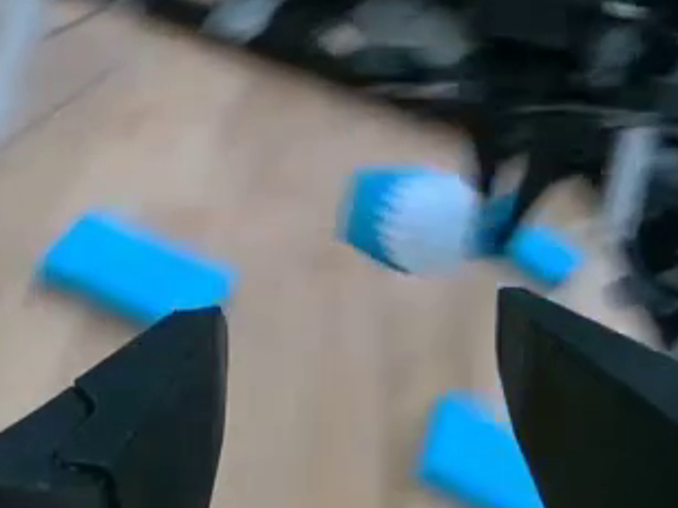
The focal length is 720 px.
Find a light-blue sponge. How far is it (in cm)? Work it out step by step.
Pixel: (109, 261)
Endpoints: (57, 241), (210, 304)
Size in pixels = √((210 - 57)² + (304 - 241)²) = 165 px
Real size ≈ 9.9 cm
Depth = focal length · real size / size in pixels = 720 · 9.9 / 165 = 43.2 cm
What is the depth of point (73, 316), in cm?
40.5
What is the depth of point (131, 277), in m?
0.423
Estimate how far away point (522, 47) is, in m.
0.340
